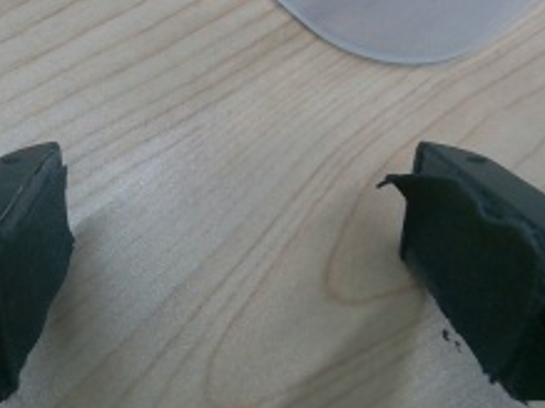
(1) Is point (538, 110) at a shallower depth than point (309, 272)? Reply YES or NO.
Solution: NO
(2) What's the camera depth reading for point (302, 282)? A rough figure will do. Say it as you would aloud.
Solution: eleven centimetres
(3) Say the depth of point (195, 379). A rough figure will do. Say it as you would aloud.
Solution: ten centimetres
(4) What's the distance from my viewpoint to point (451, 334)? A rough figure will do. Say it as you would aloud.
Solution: eleven centimetres
